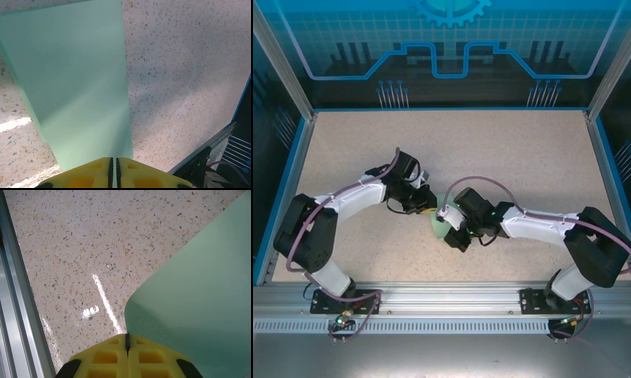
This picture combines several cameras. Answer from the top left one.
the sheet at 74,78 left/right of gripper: left
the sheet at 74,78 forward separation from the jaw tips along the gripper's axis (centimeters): 6.7
